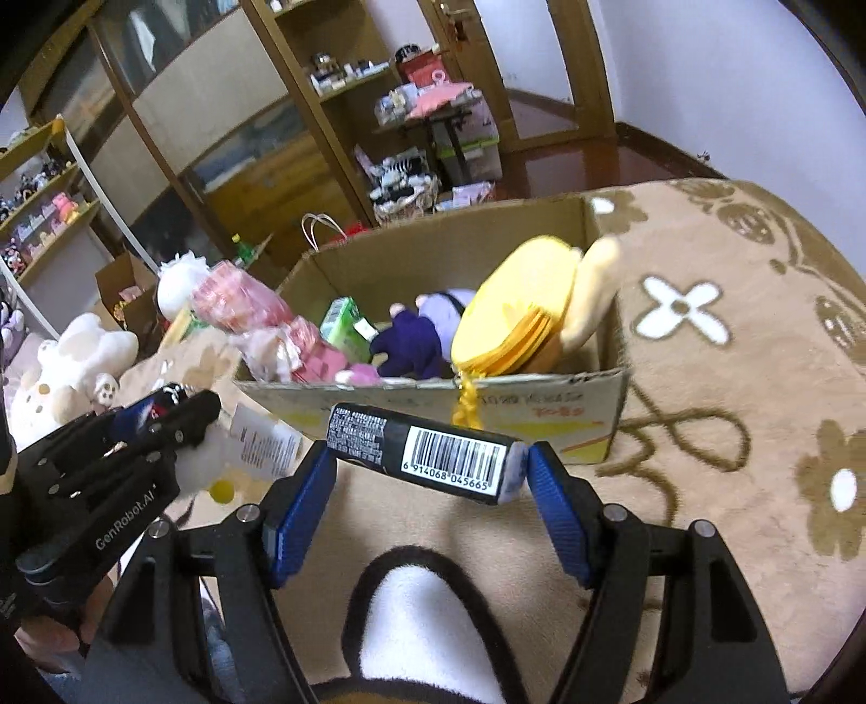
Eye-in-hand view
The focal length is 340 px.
Q: If you use the green pack located at (340, 324) as a reference, is the yellow plush pouch located at (519, 314) on the left or the right in the photo?
A: right
Q: Is the black barcoded tissue pack located at (427, 452) a place that the purple doll located at (417, 340) reaches by moving closer to the camera or farther from the camera?
A: closer
Q: How does the yellow plush pouch located at (519, 314) compare with the green pack located at (340, 324) in distance from the camera? Answer farther or closer.
A: closer
